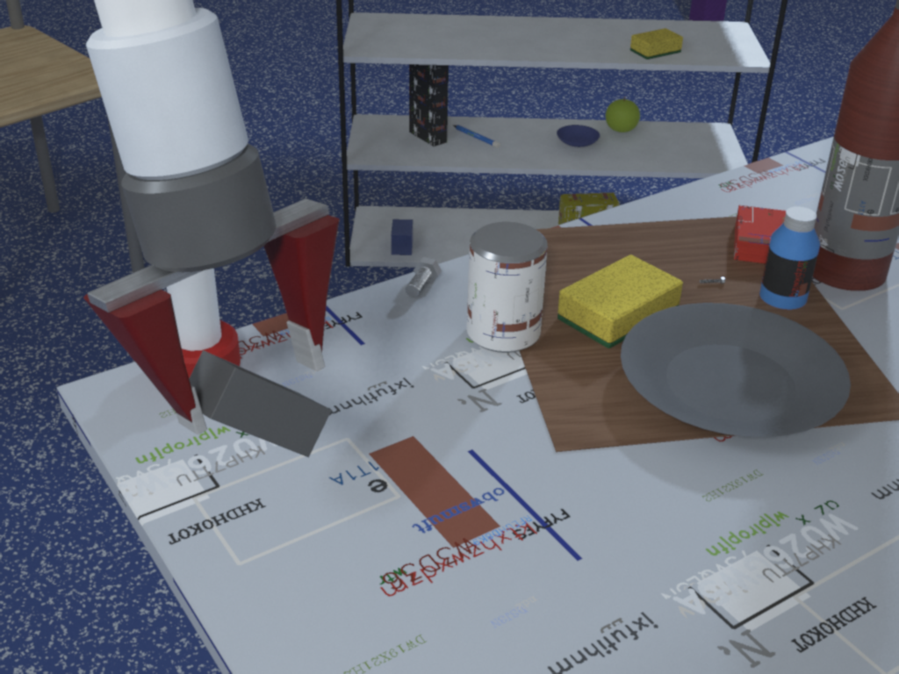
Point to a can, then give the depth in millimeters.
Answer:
(506, 286), 1098 millimeters

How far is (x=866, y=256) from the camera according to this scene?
1232mm

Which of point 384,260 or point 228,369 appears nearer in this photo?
point 228,369

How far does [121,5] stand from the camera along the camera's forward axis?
529 millimetres

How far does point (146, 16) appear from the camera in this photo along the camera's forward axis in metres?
0.531

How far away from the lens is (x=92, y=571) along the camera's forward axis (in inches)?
74.18

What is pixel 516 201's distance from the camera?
294.0 centimetres

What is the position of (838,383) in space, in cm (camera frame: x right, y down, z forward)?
(36.1, 4.3, 108.3)

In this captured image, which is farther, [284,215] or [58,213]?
[58,213]

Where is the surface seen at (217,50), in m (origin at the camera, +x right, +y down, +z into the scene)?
(-0.110, -0.135, 0.551)

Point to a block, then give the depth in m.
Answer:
[257,405], 0.629 m

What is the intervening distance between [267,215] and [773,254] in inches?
29.30

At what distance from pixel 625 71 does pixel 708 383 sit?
271.1 cm

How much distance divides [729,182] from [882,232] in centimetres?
27.7

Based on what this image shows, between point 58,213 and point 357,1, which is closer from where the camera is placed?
point 58,213

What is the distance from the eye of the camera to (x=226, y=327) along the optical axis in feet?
3.655

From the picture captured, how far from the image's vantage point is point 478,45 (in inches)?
96.56

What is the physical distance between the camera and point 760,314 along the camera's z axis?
46.14 inches

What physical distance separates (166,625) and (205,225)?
1.366 m
